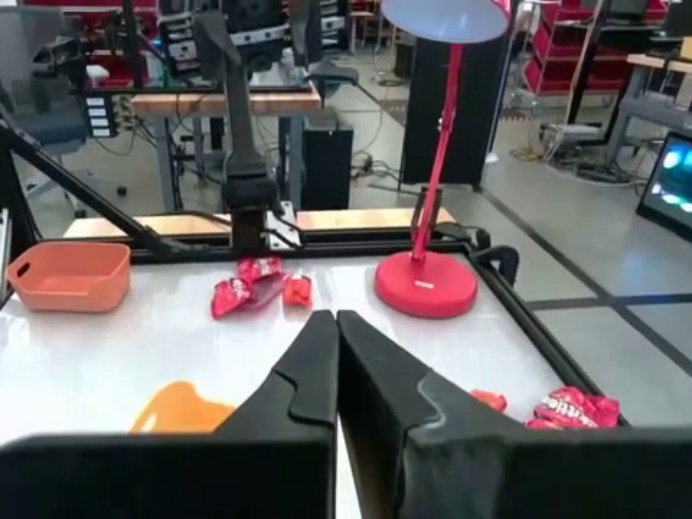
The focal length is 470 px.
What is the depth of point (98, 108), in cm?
199.5
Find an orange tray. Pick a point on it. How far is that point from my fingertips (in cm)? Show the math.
Where the fingertips would meet: at (338, 339), depth ≈ 10.9 cm
Orange tray: at (68, 274), depth ≈ 70.7 cm
Ahead = object depth - fingertip depth = 70.7 - 10.9 = 59.8 cm
Right of the fingertips ≈ -34.9 cm
Down from the fingertips ≈ 0.5 cm
Distance = sqrt(ahead^2 + right^2 + down^2) = sqrt(59.8^2 + (-34.9)^2 + 0.5^2) = 69.2 cm
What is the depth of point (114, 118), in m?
2.044
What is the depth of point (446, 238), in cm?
81.6
